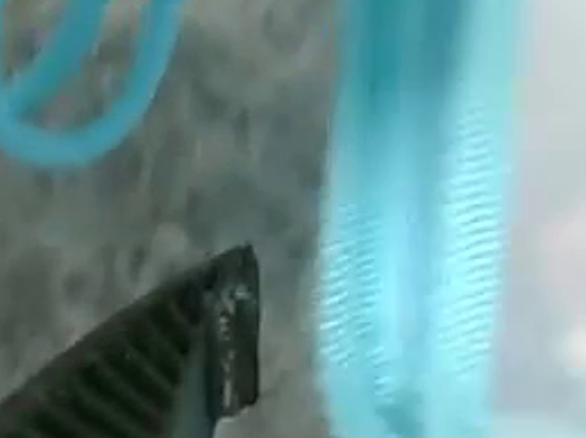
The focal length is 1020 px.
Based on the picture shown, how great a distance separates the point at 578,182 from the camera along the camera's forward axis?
0.238 m

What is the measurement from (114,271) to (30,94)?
37 millimetres

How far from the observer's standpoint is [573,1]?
0.250m

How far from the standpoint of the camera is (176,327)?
0.384 feet

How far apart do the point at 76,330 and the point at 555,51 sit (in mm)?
131

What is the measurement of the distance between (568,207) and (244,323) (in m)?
0.131

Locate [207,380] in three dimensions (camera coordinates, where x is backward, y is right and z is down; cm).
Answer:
(-11.9, -1.0, 1.8)

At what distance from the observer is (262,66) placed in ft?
0.697

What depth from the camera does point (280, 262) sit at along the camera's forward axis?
20.4 centimetres

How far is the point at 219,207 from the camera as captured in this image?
7.95 inches

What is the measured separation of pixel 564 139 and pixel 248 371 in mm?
136

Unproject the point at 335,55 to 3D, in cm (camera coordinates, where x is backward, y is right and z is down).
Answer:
(-22.0, 0.9, -3.5)

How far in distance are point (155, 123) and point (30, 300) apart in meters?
0.041

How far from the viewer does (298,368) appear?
0.656ft

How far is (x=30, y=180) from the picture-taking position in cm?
19.0

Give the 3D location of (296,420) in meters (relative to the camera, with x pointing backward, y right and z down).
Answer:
(-0.198, 0.001, 0.038)

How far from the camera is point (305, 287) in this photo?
204mm
